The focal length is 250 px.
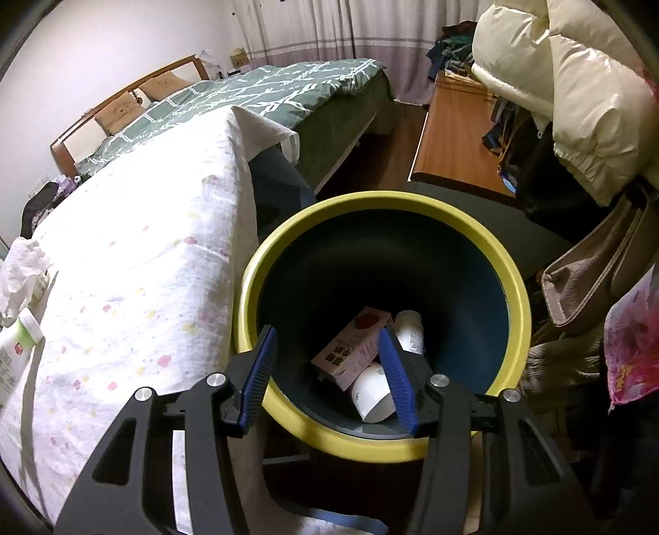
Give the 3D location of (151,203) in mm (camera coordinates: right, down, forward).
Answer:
(-183, -69, 212)

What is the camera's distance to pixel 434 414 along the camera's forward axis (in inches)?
2.41

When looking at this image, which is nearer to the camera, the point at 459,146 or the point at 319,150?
the point at 459,146

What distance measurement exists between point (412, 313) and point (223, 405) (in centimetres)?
29.4

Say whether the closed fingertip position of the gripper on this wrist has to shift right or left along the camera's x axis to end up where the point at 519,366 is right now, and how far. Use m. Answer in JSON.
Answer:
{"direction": "right", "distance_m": 0.128}

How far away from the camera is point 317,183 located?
1022 mm

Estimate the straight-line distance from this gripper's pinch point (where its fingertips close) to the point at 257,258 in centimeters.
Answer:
10.7

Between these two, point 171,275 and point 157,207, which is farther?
point 157,207

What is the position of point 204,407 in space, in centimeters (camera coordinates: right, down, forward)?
(-3.5, 4.0, 5.9)

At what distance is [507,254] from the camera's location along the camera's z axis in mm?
176

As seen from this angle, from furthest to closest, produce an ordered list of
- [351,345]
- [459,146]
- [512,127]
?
[459,146] > [512,127] > [351,345]

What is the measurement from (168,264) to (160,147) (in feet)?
0.876

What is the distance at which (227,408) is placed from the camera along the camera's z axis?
0.211 feet

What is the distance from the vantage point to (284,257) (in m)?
0.228

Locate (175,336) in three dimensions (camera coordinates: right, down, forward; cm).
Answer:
(-8.5, 3.7, 12.0)

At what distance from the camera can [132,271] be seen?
15.6cm

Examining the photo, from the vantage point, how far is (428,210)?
226 mm

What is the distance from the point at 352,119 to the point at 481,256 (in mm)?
1234

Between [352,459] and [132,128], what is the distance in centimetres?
232.2

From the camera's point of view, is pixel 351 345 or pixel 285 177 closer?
pixel 351 345

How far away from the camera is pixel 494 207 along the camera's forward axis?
425 mm

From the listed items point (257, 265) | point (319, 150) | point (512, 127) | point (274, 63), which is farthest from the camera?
point (274, 63)

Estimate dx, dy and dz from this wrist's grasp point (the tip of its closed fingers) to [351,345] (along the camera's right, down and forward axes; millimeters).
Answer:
(30, 62, 184)

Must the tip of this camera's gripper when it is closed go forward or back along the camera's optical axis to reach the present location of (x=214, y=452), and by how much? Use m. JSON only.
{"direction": "back", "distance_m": 0.085}

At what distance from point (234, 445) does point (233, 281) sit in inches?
4.63

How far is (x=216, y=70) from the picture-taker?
7.203ft

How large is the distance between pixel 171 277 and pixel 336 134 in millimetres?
1108
